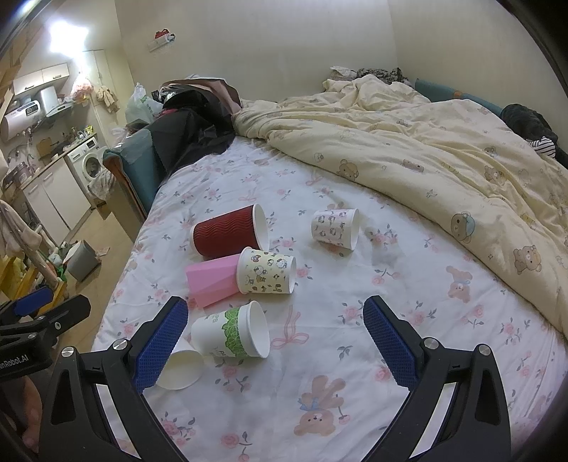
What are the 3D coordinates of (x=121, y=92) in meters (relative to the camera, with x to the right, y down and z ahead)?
(-2.192, -2.057, 2.023)

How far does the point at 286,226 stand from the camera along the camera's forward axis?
0.432 meters

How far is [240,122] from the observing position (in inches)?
34.12

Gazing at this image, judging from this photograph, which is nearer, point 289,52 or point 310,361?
point 310,361

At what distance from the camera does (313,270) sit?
0.339 metres

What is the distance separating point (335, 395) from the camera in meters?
0.194

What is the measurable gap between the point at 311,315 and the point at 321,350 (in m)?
0.052

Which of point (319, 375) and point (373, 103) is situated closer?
point (319, 375)

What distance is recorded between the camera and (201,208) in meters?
0.515

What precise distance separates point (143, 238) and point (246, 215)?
0.288m

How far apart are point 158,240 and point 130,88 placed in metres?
3.247

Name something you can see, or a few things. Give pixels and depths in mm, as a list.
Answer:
- pink faceted cup (213, 280): 291 mm
- cream bear-print duvet (444, 160): 395 mm
- dark red ribbed cup (227, 236): 342 mm
- small pink-print cup (335, 227): 336 mm
- cartoon-print cup (266, 271): 285 mm

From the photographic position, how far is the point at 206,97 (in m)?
0.947

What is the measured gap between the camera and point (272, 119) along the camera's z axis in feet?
2.368

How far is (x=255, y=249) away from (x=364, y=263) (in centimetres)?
17.6

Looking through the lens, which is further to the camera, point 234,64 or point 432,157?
point 234,64

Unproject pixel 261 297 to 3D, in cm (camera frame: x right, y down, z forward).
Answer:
(-2.1, 9.1, 31.6)

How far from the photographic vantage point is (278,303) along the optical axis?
30.5 centimetres
